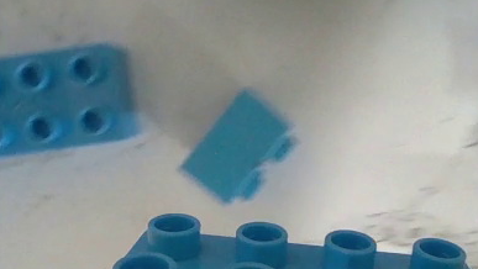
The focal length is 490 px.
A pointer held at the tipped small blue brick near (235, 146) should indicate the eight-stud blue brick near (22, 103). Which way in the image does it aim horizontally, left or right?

left

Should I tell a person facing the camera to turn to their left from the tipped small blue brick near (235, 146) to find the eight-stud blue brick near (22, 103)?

no

